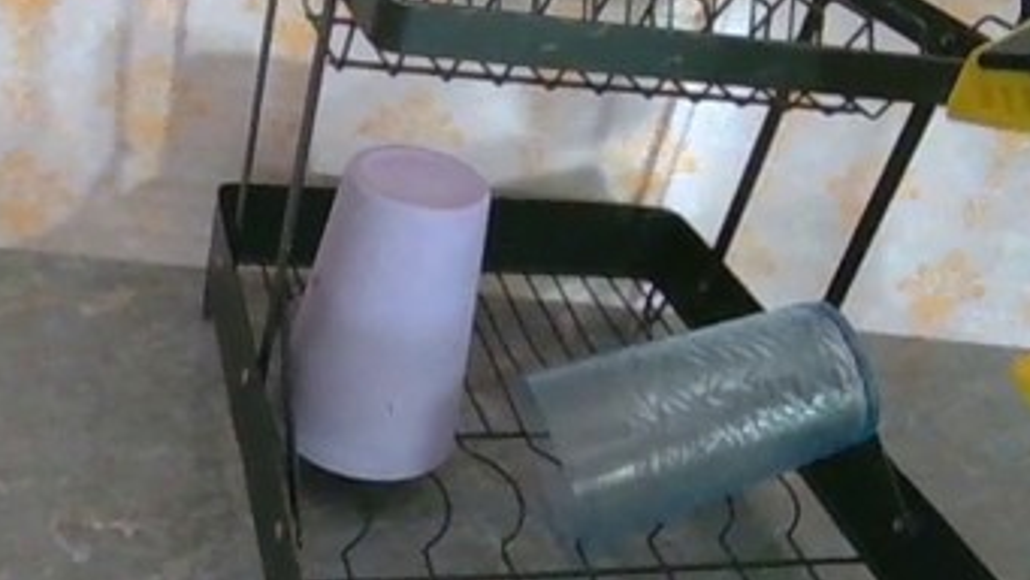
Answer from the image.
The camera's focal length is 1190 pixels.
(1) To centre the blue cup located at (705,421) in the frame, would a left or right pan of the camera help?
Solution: right
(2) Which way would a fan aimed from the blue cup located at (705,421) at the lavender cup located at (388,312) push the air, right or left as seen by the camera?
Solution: left
